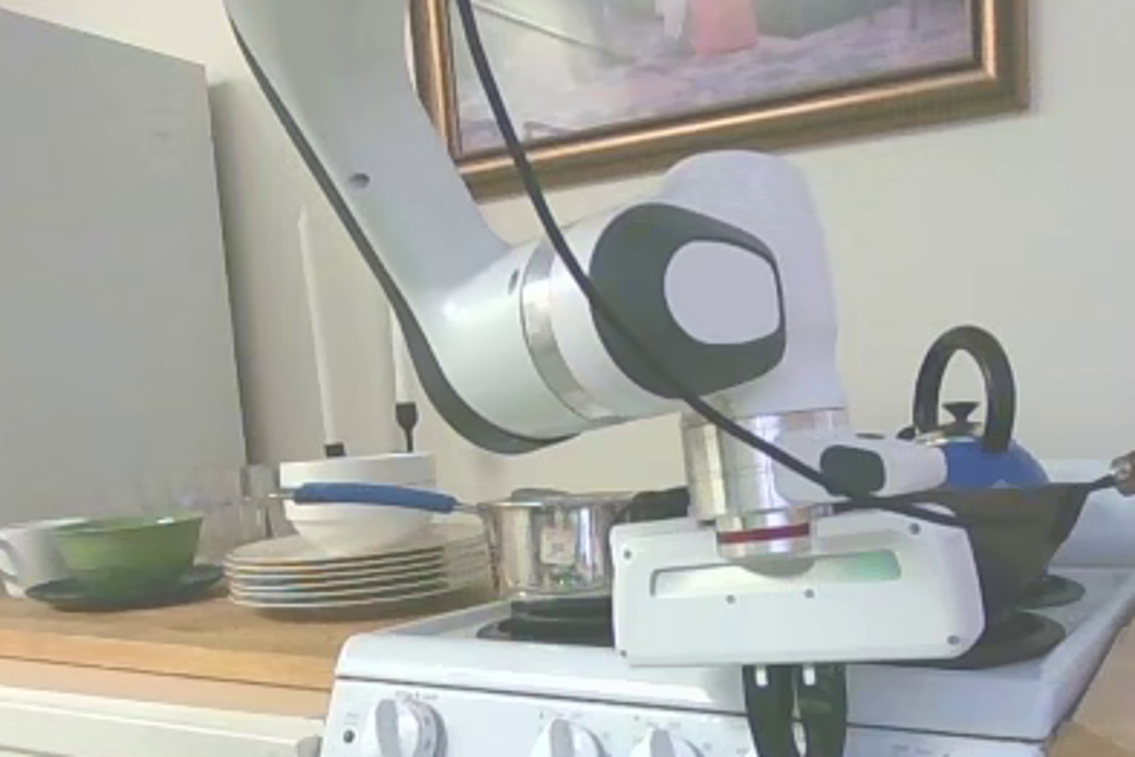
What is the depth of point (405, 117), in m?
0.520
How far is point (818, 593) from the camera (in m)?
0.566
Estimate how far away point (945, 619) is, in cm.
53.3
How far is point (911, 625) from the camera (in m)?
0.544
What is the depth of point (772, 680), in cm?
59.3
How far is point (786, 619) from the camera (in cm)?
57.7
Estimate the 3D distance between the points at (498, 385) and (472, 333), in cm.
2.7
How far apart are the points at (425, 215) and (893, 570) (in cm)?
27.7
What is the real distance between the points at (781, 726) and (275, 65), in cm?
38.4
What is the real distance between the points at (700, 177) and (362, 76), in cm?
15.4
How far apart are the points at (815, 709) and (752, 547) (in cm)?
9.0
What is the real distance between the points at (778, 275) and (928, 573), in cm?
15.4
